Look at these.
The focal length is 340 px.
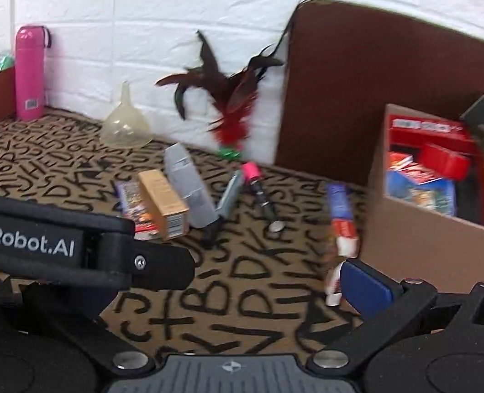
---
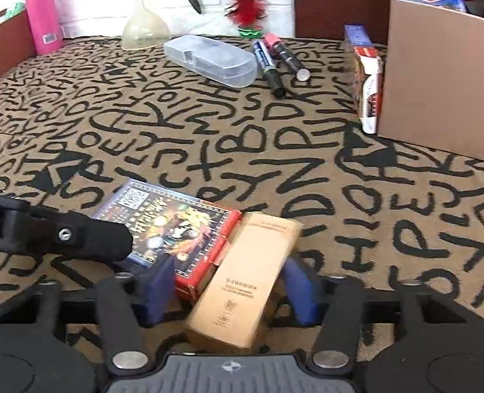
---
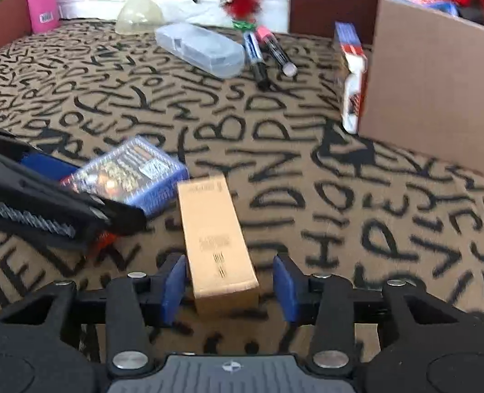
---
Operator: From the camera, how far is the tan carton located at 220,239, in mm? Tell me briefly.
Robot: Maybe 170 millimeters.
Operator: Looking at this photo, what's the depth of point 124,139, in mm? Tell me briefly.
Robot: Estimated at 277 millimeters.
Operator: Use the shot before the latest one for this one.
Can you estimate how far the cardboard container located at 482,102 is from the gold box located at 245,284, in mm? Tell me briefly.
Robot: ~217 millimeters
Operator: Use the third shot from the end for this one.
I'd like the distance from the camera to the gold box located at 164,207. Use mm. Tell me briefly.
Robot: Its depth is about 307 millimeters.
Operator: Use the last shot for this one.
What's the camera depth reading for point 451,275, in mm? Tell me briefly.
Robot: 172 millimeters, roughly.
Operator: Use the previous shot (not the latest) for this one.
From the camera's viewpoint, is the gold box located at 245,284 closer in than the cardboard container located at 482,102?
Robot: Yes
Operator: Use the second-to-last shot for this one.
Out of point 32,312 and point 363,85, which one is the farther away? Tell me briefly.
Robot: Point 363,85, by depth.
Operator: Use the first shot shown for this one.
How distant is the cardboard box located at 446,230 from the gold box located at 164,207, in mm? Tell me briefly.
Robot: They're about 235 millimeters apart.
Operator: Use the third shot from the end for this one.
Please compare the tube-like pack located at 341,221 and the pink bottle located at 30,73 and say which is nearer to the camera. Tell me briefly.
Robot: The tube-like pack is closest.
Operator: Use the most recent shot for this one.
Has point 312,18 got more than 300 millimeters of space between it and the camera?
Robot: Yes
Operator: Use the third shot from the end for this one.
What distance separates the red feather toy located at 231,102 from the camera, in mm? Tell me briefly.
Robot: The camera is 363 millimeters from the red feather toy located at 231,102.
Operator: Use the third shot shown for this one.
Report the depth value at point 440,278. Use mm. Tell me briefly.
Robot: It's 172 millimeters away.
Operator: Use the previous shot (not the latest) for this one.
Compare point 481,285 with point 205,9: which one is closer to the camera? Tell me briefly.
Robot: Closer: point 481,285
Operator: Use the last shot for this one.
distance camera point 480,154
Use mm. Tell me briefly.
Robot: About 225 millimeters.
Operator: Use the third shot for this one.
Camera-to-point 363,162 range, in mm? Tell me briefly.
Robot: Roughly 247 millimeters from the viewpoint.
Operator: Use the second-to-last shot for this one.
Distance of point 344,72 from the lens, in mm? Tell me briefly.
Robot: 351 millimeters from the camera.
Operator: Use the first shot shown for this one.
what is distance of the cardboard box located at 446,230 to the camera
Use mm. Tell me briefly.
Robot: Its depth is about 203 millimeters.
